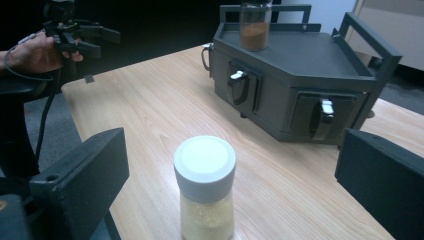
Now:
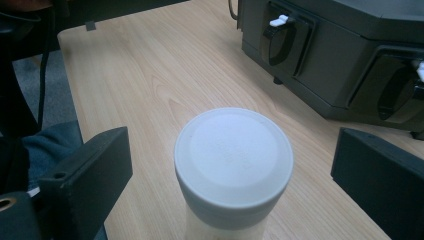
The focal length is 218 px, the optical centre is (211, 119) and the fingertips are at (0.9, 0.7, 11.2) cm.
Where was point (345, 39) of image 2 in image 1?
[279, 86]
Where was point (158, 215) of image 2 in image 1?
[159, 220]
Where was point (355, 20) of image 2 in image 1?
[282, 75]
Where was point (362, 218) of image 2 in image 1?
[304, 208]
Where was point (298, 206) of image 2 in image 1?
[260, 204]
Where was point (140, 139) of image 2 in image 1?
[140, 166]
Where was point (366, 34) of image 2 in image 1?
[289, 84]
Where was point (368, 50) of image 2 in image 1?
[292, 94]
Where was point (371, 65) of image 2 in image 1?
[297, 103]
